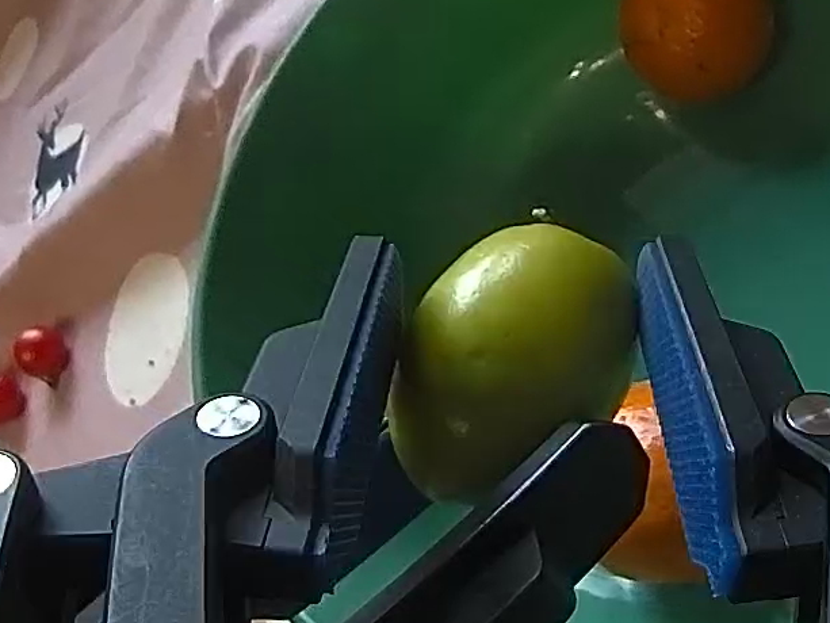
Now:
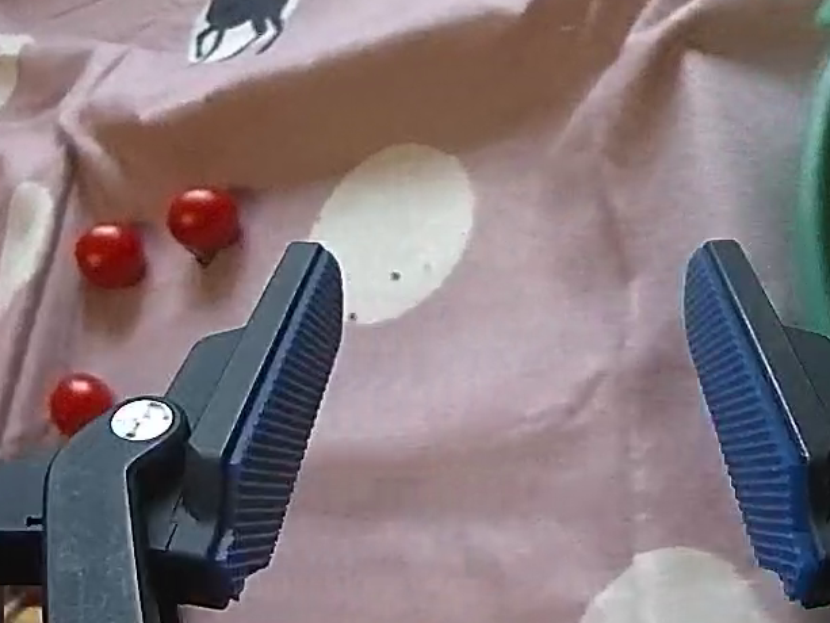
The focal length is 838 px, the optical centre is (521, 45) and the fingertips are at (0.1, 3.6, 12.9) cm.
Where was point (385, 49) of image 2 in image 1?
[105, 187]
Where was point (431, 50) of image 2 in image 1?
[133, 178]
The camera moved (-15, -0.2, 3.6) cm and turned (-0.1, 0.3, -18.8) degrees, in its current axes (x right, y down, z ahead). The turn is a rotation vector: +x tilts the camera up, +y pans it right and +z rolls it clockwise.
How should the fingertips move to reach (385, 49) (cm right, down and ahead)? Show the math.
Match in image 1: (105, 187)
Lens distortion: too large to triangulate
Estimated depth ≈ 30.8 cm
Right of the camera = (x - centre x) * depth / focal length = (385 - 521) * 30.8 / 838 = -5.0 cm
Down from the camera = (y - centre y) * depth / focal length = (49 - 45) * 30.8 / 838 = 0.1 cm
Offset = (right, down, depth) - fingertips = (-5.0, 0.1, 30.8) - (0.1, 3.6, 12.9) = (-5.1, -3.5, 17.9) cm
Between the fingers? no
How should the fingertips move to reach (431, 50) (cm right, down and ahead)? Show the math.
Match in image 1: (133, 178)
Lens distortion: too large to triangulate
Estimated depth ≈ 30.3 cm
Right of the camera = (x - centre x) * depth / focal length = (431 - 521) * 30.3 / 838 = -3.3 cm
Down from the camera = (y - centre y) * depth / focal length = (50 - 45) * 30.3 / 838 = 0.2 cm
Offset = (right, down, depth) - fingertips = (-3.3, 0.2, 30.3) - (0.1, 3.6, 12.9) = (-3.4, -3.4, 17.4) cm
Between the fingers? no
